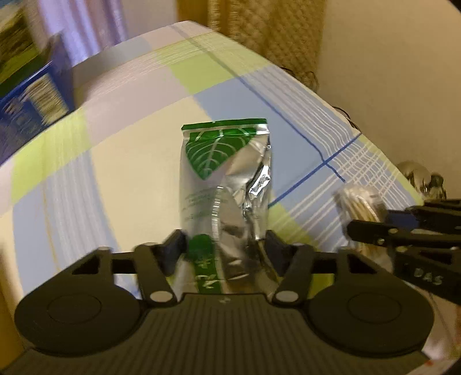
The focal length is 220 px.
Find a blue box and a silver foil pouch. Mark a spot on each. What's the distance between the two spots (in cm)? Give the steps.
Blue box: at (48, 104), depth ≈ 21.2 cm
Silver foil pouch: at (224, 156), depth ≈ 15.1 cm
Offset across the image ≈ 26.4 cm
Depth offset = 21.2 − 15.1 = 6.1 cm
Straight-line distance = √(offset across the image² + depth offset²) = √(26.4² + 6.1²) = 27.1 cm
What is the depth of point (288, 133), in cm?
23.0
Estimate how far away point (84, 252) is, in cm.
16.1
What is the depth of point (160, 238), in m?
0.172
